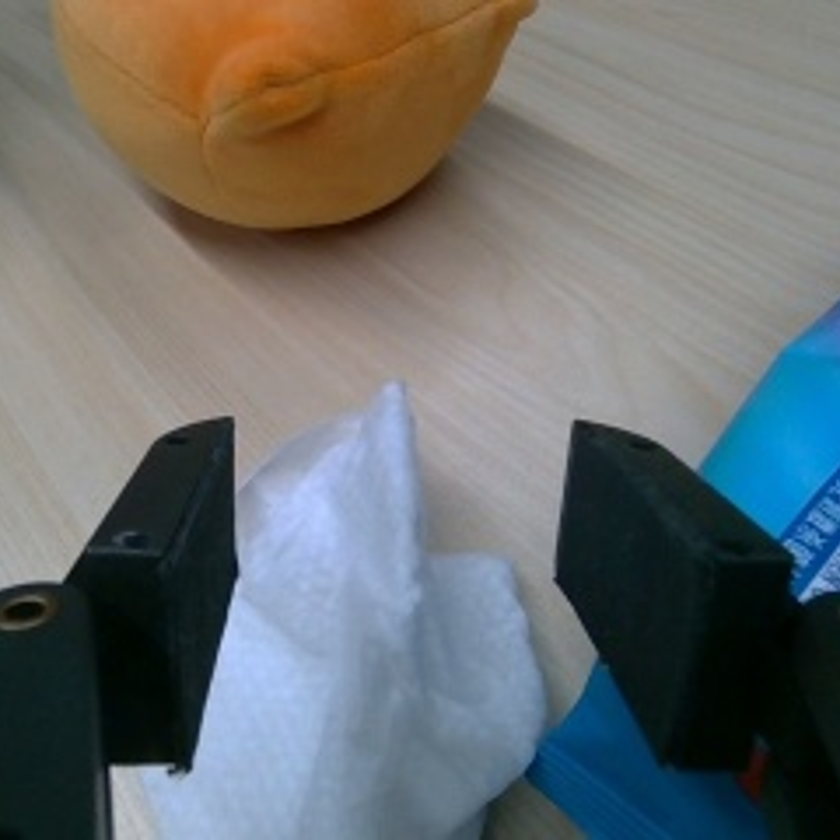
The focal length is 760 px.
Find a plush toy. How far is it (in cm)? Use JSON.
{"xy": [281, 106], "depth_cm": 19.6}
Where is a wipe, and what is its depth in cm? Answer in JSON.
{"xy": [372, 701], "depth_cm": 13.1}
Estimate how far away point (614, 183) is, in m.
0.26
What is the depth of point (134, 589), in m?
0.07
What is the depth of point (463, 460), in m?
0.19
